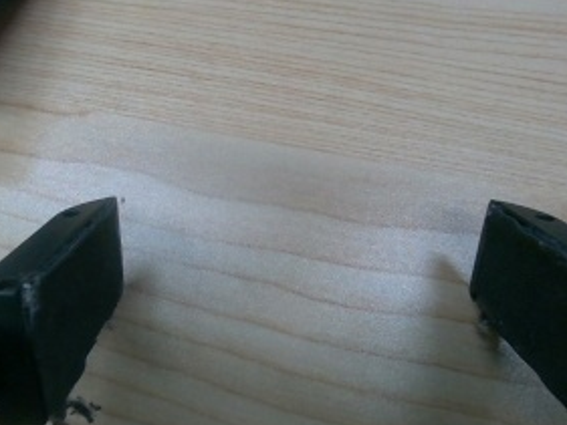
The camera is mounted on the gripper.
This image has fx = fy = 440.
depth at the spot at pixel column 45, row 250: 65 mm.
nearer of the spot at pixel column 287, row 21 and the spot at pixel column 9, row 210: The spot at pixel column 9, row 210.
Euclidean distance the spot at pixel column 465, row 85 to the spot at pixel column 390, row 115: 26 mm.
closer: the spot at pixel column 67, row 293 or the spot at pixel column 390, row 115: The spot at pixel column 67, row 293.
